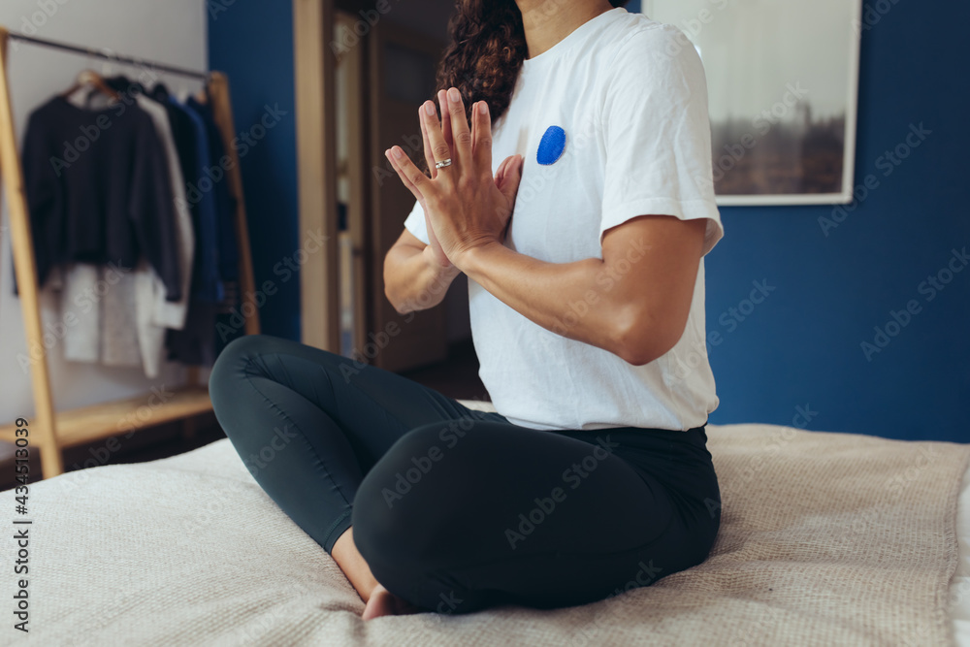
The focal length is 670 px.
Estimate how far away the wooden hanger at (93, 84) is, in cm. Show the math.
Opposite edges: (61, 94), (118, 94)
Actual size: about 21.5 cm
Size in the image = 118 - 61 = 57 px
Depth = focal length * actual size / size in the image = 670 * 21.5 / 57 = 252.7 cm
